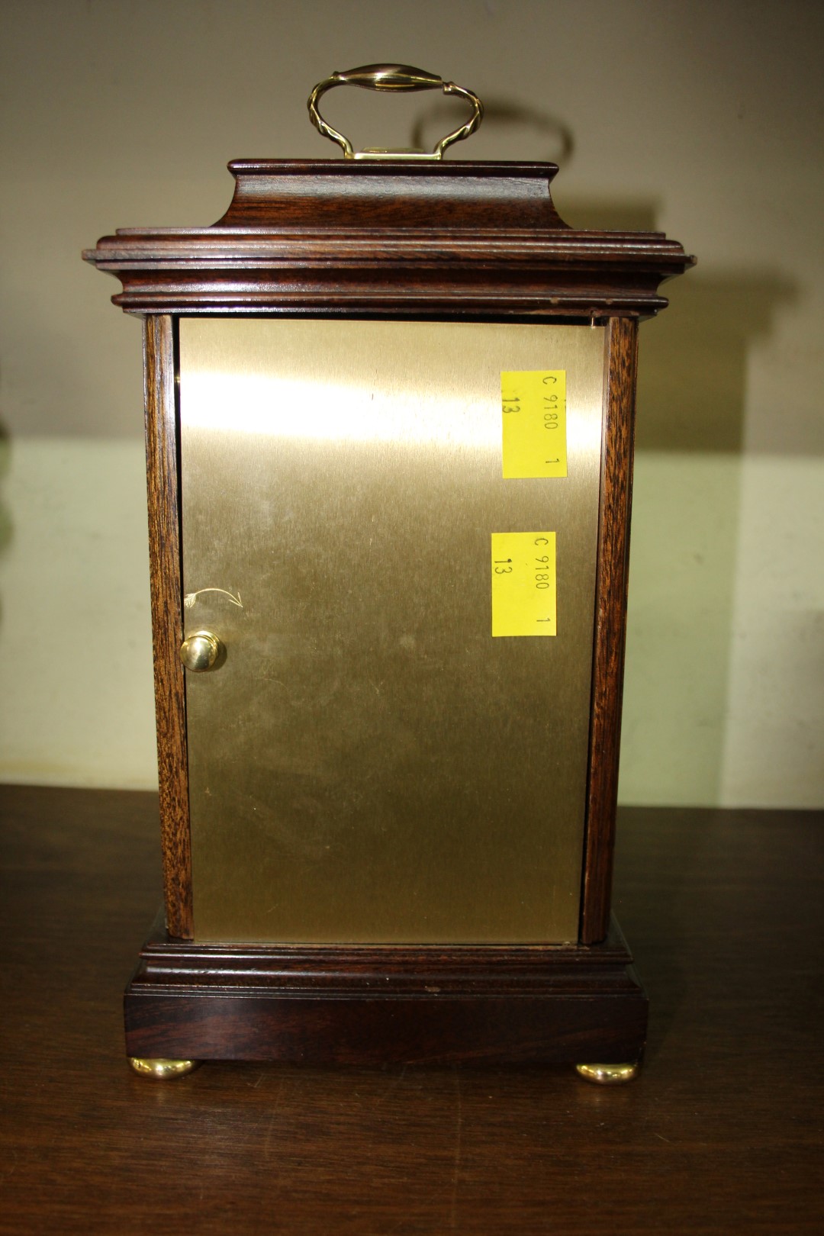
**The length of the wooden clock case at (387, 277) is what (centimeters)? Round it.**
About 27 cm

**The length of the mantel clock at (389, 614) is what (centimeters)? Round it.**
About 31 cm

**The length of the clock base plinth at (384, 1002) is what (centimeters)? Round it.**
About 16 cm

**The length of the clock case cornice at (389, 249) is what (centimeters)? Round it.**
About 18 cm

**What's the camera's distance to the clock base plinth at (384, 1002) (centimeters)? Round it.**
About 41 cm

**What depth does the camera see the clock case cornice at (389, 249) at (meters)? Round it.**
About 0.37 m

